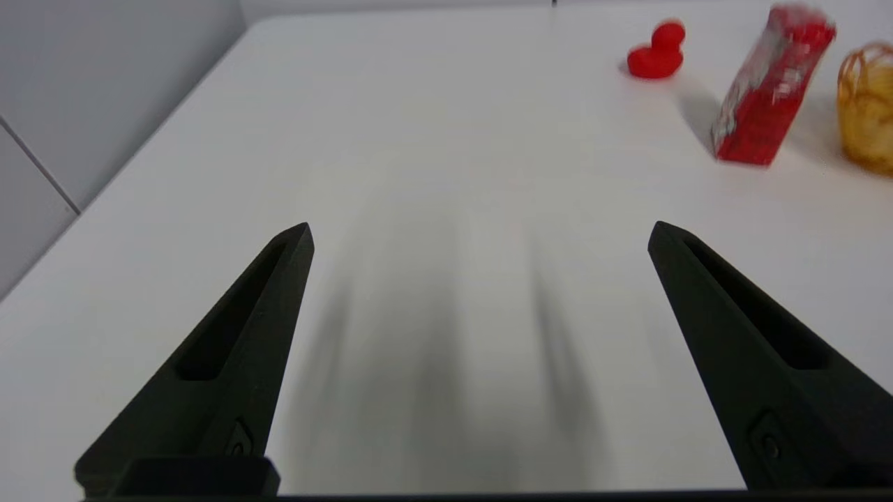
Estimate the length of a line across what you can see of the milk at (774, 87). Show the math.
True size ~ 4.5 cm
Endpoints: (739, 70), (801, 101)
Size in the image = sqrt((801 - 739)**2 + (101 - 70)**2) = 69 px
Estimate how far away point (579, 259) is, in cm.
25.0
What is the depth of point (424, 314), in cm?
22.8
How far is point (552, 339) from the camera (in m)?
0.214
